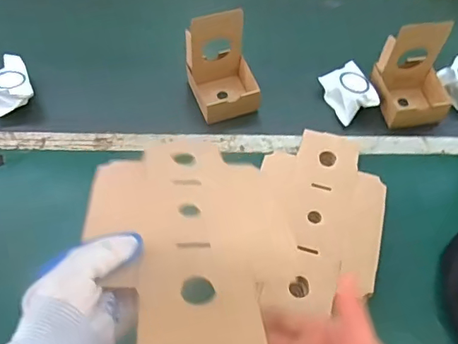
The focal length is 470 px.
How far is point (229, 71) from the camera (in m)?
0.740
